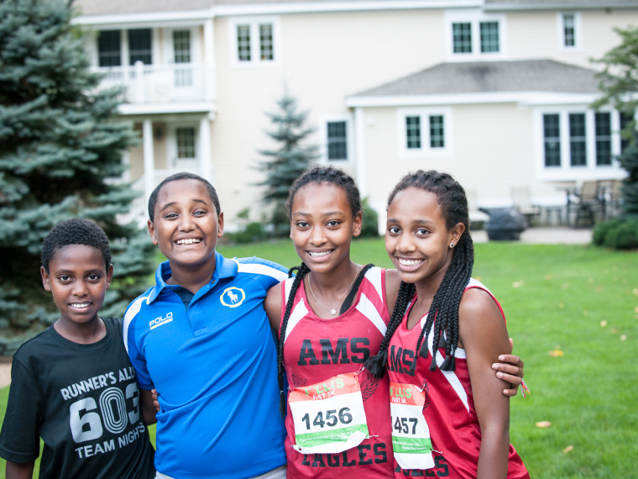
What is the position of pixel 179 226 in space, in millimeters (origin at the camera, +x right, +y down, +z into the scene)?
(-590, -55, 2440)

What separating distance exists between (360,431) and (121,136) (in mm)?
5617

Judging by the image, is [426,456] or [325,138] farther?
[325,138]

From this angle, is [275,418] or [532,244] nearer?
[275,418]

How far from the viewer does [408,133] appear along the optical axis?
1867 cm

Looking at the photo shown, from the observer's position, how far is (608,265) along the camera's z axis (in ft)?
36.9

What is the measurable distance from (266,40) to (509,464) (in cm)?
1862

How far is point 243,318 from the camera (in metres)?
2.41

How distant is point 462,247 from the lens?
2343mm

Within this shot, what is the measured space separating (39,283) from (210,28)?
13.4 metres

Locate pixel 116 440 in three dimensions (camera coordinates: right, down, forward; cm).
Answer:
(-85, 84, 242)

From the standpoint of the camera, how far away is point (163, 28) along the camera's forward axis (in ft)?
61.8

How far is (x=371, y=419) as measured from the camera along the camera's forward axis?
2.27m

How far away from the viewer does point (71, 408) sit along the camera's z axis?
234 centimetres

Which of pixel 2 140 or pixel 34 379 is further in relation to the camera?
pixel 2 140

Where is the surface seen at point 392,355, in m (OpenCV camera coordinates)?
(0.28, 0.44, 2.21)

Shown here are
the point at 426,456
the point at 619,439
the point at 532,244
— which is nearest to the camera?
the point at 426,456

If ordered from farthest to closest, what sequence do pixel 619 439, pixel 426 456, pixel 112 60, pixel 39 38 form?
pixel 112 60 → pixel 39 38 → pixel 619 439 → pixel 426 456

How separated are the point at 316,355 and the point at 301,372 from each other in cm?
10

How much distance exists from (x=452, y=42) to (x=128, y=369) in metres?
19.4

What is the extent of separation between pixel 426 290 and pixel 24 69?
604 cm

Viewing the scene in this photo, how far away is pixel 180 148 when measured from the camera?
62.1 ft

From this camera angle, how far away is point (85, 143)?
21.9 feet
